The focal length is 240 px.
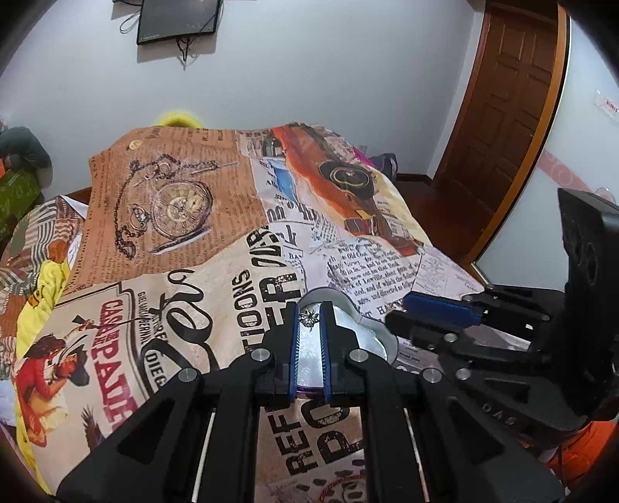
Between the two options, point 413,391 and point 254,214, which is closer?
point 413,391

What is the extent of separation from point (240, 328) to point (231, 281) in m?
0.06

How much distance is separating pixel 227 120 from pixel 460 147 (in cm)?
174.9

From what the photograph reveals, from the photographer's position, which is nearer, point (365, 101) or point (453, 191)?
point (365, 101)

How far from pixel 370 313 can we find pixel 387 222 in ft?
1.12

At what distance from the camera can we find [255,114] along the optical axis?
1.13m

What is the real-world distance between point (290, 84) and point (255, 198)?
1038 millimetres

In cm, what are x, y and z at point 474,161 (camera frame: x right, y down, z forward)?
(129.6, -69.8, 146.3)

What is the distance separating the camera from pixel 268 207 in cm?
40.3

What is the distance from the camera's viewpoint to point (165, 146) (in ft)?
1.36

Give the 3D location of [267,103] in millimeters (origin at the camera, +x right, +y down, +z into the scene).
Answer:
(-234, -792, 1102)

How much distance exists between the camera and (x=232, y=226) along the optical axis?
1.262ft

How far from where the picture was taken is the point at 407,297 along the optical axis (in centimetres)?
15.6

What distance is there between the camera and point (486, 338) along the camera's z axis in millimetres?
213

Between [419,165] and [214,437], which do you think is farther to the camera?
[419,165]

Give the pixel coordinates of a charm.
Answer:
(308, 318)

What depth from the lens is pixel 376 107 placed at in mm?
1337

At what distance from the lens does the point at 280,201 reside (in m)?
0.41
